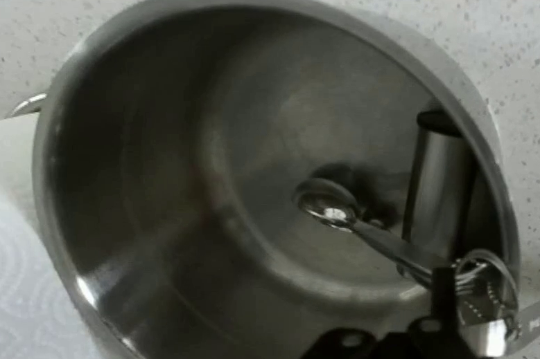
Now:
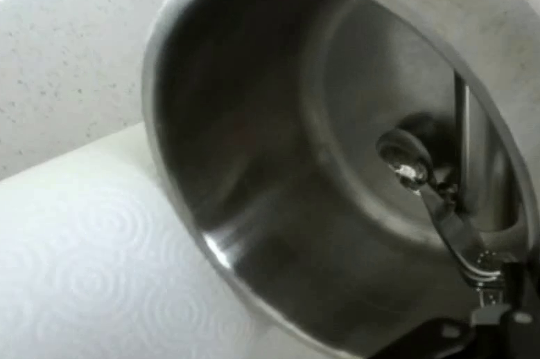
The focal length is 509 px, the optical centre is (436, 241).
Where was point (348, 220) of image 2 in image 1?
[255, 282]
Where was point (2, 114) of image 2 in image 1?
out of view
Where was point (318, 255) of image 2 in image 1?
[214, 317]
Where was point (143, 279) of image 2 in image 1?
out of view
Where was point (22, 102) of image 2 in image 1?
out of view
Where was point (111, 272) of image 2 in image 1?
out of view
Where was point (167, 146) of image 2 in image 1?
[72, 179]
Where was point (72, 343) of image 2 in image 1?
out of view
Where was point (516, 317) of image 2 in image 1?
on the gripper
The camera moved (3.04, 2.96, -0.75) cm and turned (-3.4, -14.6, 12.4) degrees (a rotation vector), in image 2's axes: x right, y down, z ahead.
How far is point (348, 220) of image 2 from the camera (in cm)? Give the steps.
Same point in image 1: (255, 282)
Lens distortion: small
Without the rotation = (255, 282) rotated by (3.4, 14.6, -12.4) degrees = (400, 273)
Shift in y = 273 - 220 = 53 px
Pixels from centre = 273 - 241 = 32 px
Depth = (focal length × move down - pixels from centre × move ahead) / shift = (509 × 2.96 - 32 × (-0.75)) / 53 = (1506.64 - (-24)) / 53 = 1530.64 / 53 = 28.9 cm
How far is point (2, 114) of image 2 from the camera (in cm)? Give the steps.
Same point in image 1: out of view, so can't triangulate
Estimated depth ≈ 37.1 cm
